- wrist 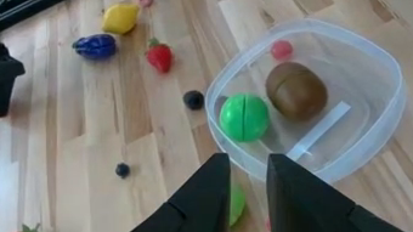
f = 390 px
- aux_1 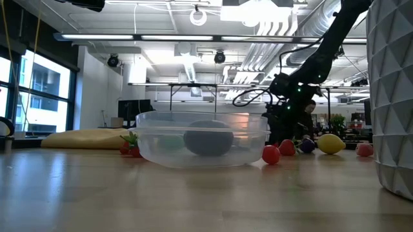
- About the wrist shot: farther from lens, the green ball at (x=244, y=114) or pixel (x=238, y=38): Pixel (x=238, y=38)
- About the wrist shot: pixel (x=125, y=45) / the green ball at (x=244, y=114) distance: 10.9 in
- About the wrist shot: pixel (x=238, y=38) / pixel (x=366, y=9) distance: 6.2 in
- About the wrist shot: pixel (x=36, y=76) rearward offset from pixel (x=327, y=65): 7.1 in
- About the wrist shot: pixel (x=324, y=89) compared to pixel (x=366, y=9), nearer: Pixel (x=324, y=89)
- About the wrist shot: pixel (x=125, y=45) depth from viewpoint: 22.8 in
